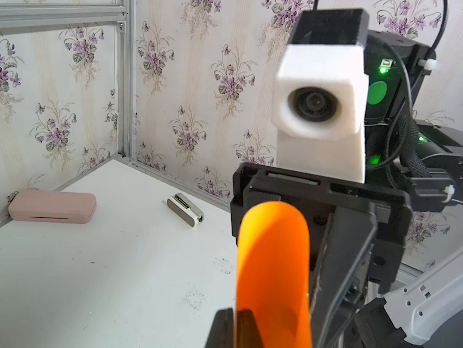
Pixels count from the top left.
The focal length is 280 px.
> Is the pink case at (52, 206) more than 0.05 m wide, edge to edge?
Yes.
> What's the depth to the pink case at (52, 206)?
0.629 m.
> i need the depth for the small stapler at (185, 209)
0.716 m.
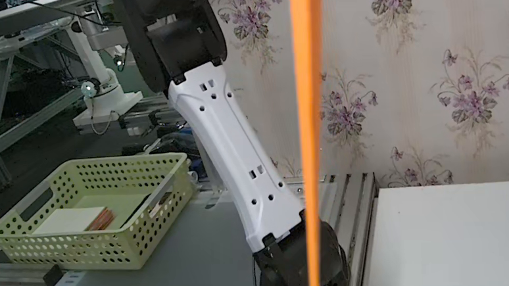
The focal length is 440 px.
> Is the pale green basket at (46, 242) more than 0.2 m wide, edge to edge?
Yes.
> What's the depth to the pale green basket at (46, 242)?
0.738 m.
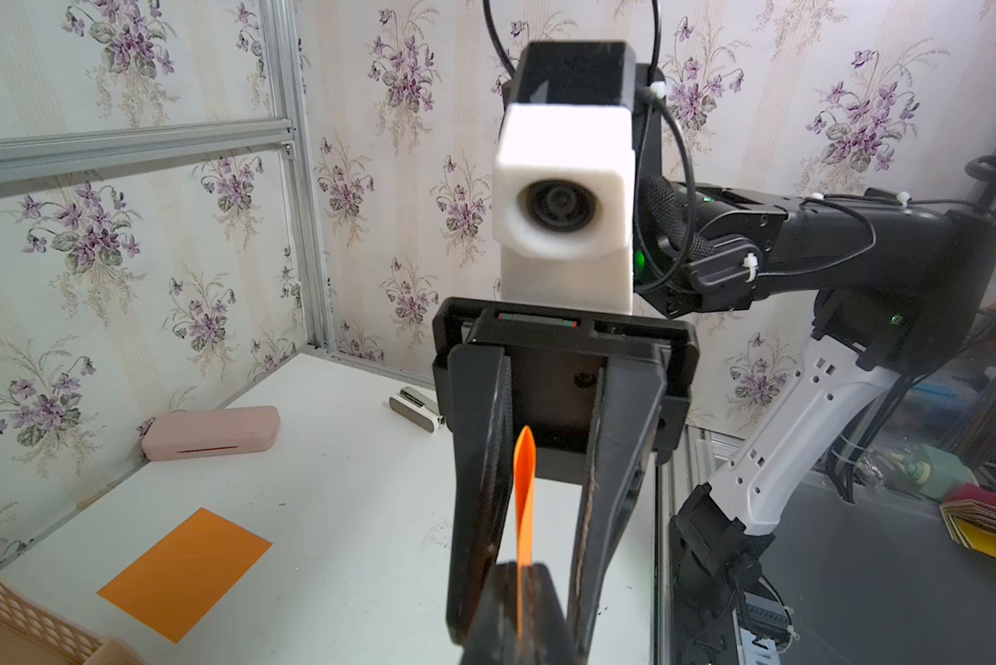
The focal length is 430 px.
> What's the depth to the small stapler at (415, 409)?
0.735 m.
